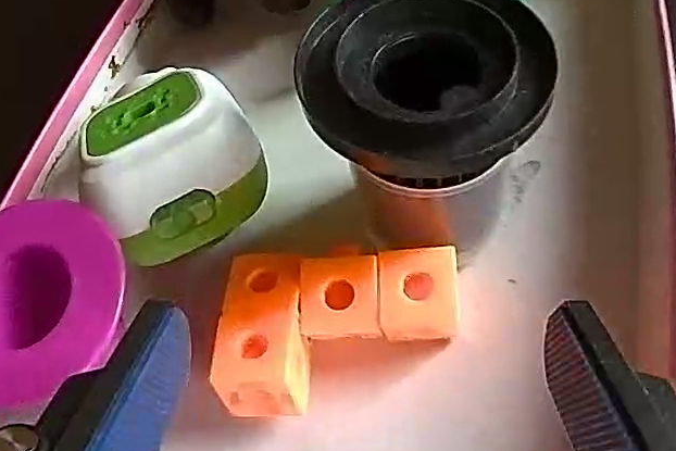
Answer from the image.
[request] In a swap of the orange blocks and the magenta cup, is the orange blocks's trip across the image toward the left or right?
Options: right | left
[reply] left
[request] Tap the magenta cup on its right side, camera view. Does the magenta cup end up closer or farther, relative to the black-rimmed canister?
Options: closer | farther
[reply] farther
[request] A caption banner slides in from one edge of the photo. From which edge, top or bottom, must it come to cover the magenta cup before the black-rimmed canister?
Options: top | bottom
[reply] bottom
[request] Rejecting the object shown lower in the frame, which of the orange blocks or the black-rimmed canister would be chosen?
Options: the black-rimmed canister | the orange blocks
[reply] the black-rimmed canister
